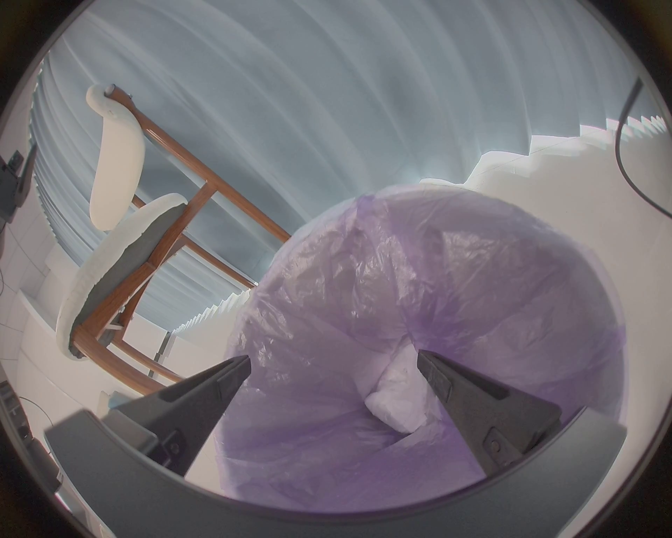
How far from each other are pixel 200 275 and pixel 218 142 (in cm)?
68.8

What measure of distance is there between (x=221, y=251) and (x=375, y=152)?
621 mm

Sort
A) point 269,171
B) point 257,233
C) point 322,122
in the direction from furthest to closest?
point 257,233
point 269,171
point 322,122

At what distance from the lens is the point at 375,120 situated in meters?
0.34

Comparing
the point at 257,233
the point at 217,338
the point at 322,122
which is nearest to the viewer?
the point at 322,122

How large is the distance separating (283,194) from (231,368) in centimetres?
47.8

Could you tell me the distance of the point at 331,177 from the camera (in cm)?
48.0

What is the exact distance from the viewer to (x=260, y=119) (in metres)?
0.34

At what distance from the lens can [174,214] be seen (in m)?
0.28

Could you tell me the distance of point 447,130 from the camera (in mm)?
289

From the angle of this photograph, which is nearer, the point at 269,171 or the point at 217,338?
the point at 269,171

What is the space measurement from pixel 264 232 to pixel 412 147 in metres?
0.51

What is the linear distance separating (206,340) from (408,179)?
132.7 centimetres

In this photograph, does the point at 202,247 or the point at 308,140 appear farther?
the point at 202,247

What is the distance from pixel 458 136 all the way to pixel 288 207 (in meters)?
0.51

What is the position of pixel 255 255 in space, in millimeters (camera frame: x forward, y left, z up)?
(689, 319, 55)

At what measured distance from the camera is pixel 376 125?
35.1 cm

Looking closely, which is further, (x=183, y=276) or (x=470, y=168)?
(x=183, y=276)

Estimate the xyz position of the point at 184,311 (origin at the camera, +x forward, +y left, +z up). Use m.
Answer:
(1.276, 1.310, -0.361)

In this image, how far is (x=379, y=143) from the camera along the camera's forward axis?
0.37 metres

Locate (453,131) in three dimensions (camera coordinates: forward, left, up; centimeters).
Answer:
(29.3, -25.7, 30.0)

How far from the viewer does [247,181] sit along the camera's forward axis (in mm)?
479

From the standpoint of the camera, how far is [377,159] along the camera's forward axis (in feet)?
1.28
